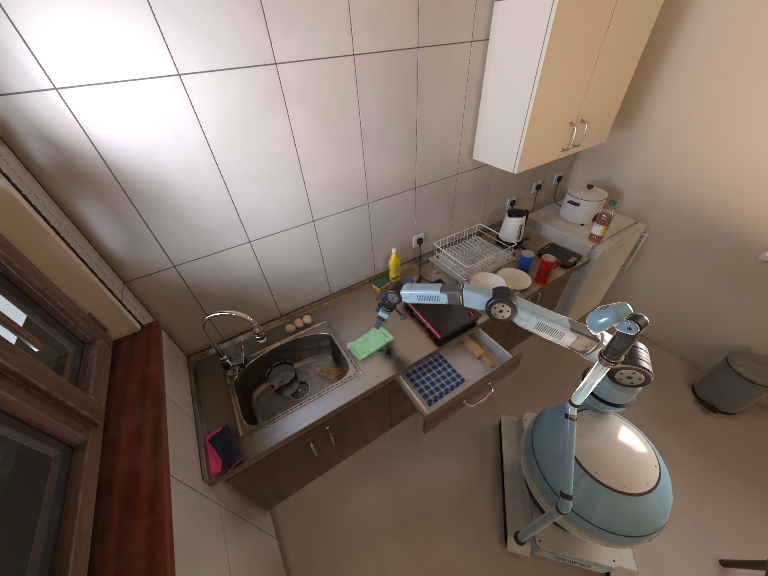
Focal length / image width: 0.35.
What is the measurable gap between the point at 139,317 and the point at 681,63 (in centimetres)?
298.9

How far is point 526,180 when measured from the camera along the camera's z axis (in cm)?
212.1

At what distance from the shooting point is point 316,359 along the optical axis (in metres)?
1.654

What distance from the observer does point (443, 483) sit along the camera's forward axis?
1.705 meters

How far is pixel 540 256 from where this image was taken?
194.0 centimetres

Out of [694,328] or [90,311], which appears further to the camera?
[694,328]

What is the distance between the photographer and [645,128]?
189.3cm

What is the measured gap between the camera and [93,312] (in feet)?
3.255

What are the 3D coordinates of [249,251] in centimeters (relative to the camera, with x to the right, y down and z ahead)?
(-60.2, -16.3, 132.0)

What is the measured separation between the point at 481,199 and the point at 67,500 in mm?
2169

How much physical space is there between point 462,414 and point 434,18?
6.985ft

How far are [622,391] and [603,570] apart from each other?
0.894 meters

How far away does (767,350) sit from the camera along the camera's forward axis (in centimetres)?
181.0

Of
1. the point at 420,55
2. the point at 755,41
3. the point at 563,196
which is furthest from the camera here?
the point at 563,196

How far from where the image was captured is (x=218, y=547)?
94.4cm

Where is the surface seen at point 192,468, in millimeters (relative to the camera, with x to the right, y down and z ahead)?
(-653, 616, 1007)

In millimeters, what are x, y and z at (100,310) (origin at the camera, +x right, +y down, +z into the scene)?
(-960, 76, 1000)

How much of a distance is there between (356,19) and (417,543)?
2335 mm

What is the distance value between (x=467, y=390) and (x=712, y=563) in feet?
4.810

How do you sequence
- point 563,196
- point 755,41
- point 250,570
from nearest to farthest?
point 250,570
point 755,41
point 563,196

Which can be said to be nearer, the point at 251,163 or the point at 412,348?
the point at 251,163

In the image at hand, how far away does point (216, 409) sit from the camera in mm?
1269

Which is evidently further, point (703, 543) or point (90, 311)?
point (703, 543)
